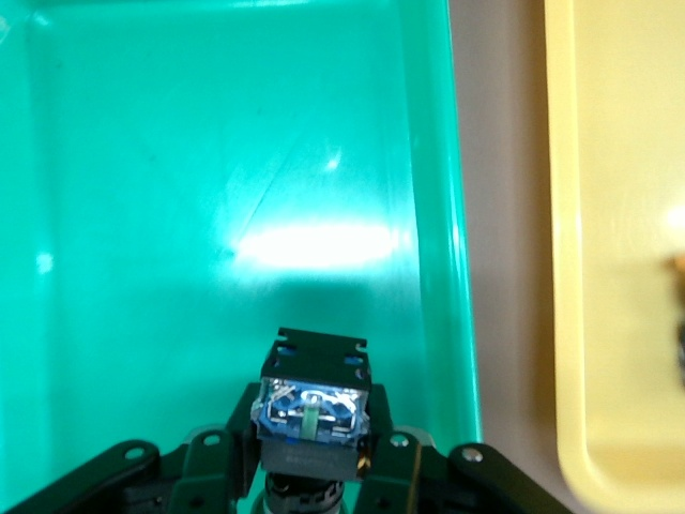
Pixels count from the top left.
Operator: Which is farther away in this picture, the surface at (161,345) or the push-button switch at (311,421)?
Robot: surface at (161,345)
